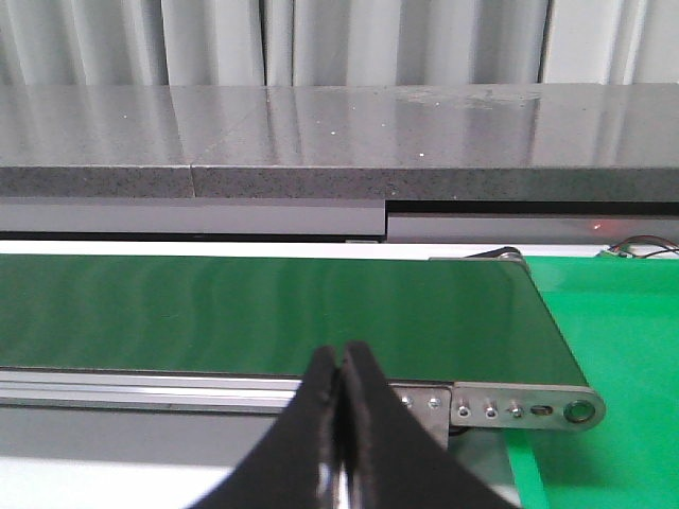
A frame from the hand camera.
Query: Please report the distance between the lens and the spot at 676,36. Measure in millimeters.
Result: 1082 millimeters
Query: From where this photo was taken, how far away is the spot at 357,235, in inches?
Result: 24.9 inches
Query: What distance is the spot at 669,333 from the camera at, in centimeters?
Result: 44.0 centimeters
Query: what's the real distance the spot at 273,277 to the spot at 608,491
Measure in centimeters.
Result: 25.7 centimeters
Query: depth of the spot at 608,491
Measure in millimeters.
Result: 303 millimeters
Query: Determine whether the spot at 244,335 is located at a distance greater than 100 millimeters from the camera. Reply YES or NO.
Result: YES
